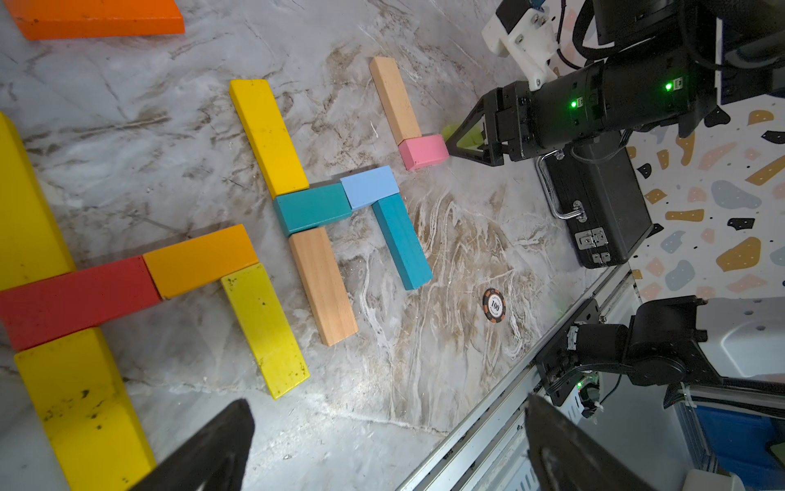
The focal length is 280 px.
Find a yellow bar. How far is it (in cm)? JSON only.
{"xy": [257, 307], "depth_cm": 19.8}
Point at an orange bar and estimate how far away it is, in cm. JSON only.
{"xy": [140, 19], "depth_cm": 19.2}
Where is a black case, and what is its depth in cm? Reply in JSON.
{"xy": [614, 229], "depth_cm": 43.4}
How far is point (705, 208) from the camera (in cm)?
49.5
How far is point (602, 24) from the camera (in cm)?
20.1
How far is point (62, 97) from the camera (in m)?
0.174
